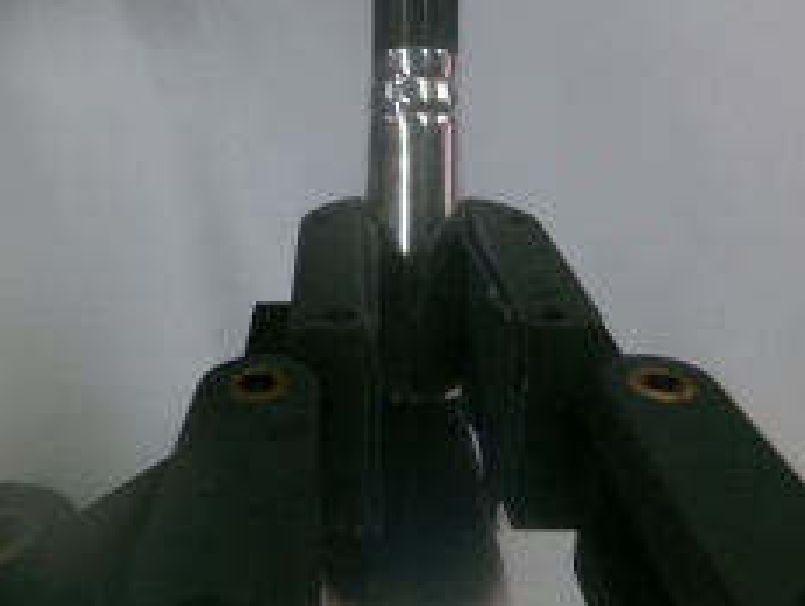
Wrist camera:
* **the silver ferrule measured length:** 0.023 metres.
* **distance camera to the silver ferrule:** 0.086 metres.
